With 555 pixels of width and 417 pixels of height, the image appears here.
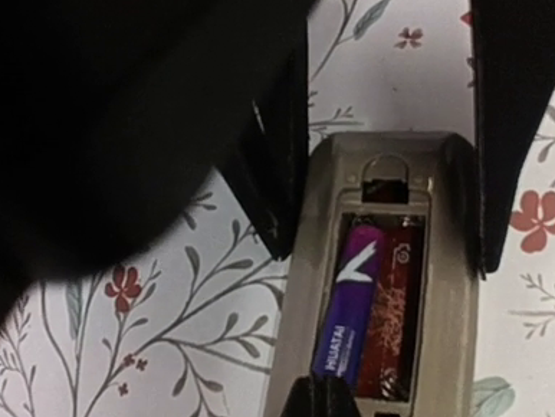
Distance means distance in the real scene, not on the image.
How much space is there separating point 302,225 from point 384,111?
0.172 feet

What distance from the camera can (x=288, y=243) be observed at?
13.3cm

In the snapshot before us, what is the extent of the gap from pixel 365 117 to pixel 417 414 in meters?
0.096

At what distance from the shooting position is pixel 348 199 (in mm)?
126

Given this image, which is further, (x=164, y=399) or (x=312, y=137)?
(x=312, y=137)

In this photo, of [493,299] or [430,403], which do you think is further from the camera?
[493,299]

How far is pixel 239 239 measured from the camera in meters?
0.153

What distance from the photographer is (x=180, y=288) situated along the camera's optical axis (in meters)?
0.152

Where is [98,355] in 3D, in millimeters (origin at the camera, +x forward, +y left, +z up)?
(152, 59, -50)

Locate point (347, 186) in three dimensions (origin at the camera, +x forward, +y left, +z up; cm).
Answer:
(12.8, -1.8, 0.6)

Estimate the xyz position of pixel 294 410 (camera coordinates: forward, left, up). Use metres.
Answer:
(0.083, -0.002, -0.036)

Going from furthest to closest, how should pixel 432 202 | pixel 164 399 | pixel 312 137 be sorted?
pixel 312 137 → pixel 164 399 → pixel 432 202

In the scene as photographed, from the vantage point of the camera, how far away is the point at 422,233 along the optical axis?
0.119 meters

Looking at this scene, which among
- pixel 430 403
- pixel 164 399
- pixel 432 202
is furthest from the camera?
pixel 164 399

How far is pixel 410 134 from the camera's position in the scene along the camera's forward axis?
13.0cm

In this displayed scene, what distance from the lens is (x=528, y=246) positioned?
123 millimetres

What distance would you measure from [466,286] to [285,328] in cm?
4.5

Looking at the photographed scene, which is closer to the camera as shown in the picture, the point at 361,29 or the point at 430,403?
the point at 430,403

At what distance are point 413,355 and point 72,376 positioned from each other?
112 millimetres

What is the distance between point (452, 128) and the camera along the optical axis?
0.475ft

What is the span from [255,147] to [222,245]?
0.051 metres

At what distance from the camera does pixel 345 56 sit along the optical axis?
0.170 metres

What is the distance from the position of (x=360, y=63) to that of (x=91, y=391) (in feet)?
0.475
